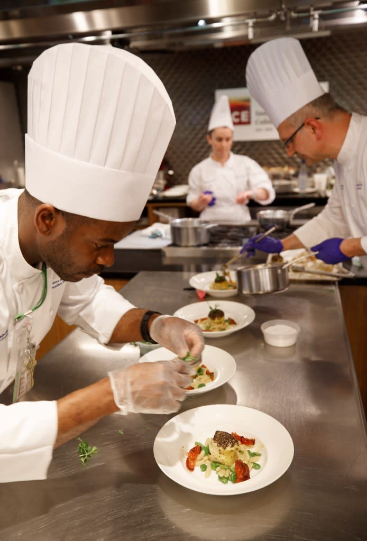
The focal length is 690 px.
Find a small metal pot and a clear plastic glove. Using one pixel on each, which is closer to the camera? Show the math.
Small metal pot: at (278, 217), depth ~ 318.8 cm
Clear plastic glove: at (152, 386), depth ~ 134.7 cm
Comparison: 134.7 < 318.8
Answer: clear plastic glove
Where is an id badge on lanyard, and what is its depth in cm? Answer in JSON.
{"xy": [27, 346], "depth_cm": 158.4}
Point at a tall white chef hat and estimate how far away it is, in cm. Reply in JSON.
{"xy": [95, 131], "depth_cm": 134.2}
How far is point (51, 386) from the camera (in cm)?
170.1
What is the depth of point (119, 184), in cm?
138.6
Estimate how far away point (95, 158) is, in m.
1.358
